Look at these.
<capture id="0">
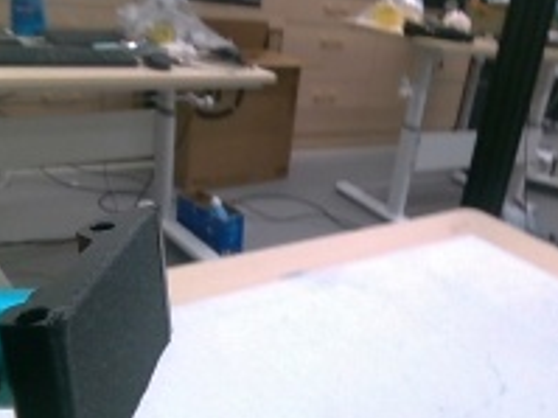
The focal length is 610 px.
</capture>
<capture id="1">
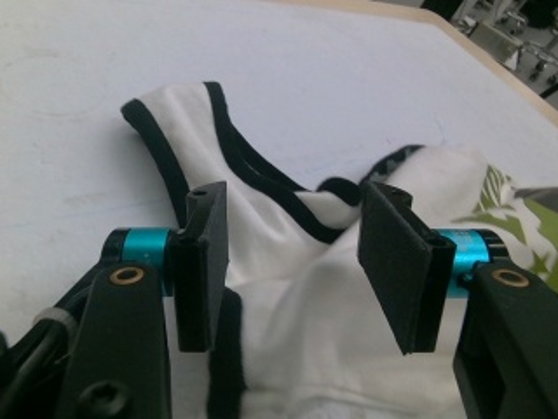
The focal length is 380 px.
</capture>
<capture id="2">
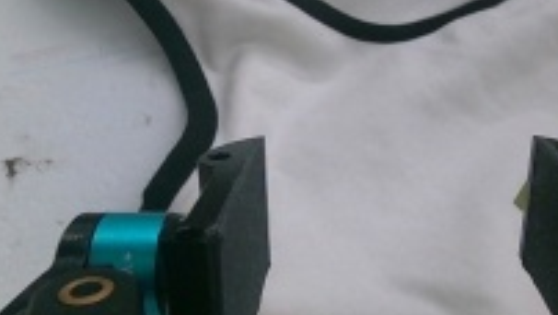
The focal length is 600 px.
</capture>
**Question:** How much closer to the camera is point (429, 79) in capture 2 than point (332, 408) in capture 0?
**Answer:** 16 centimetres

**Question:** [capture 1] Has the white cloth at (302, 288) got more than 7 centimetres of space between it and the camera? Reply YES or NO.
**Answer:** YES

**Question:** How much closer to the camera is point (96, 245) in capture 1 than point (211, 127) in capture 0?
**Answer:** 233 centimetres

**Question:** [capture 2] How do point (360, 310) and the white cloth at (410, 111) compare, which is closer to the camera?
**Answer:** point (360, 310)

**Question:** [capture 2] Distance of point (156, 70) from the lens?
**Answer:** 22 centimetres

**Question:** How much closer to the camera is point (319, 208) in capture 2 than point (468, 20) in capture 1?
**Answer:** 253 centimetres

